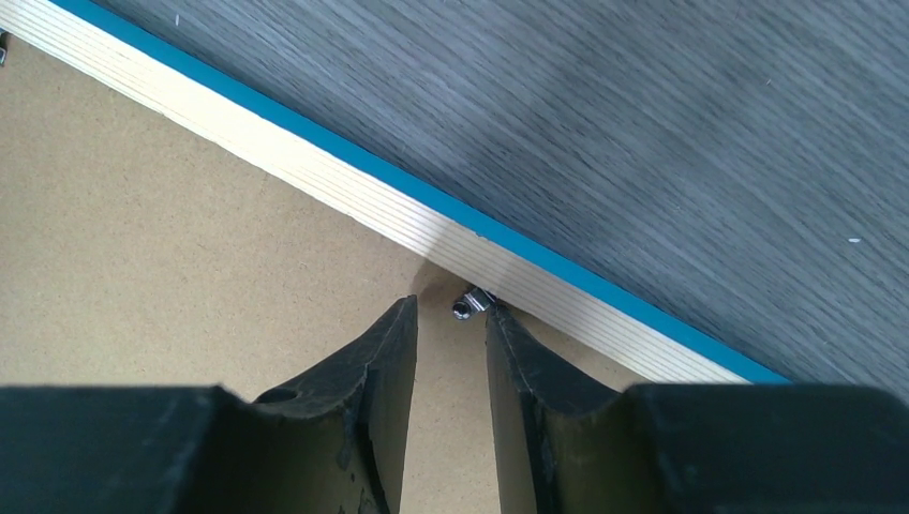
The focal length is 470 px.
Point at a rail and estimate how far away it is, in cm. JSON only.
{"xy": [321, 162], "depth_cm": 13.4}
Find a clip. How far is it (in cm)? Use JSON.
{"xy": [468, 304], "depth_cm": 15.4}
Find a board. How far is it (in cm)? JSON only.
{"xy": [162, 246], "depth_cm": 17.5}
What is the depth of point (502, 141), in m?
0.14
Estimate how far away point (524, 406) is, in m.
0.07
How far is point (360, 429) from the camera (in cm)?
6.9
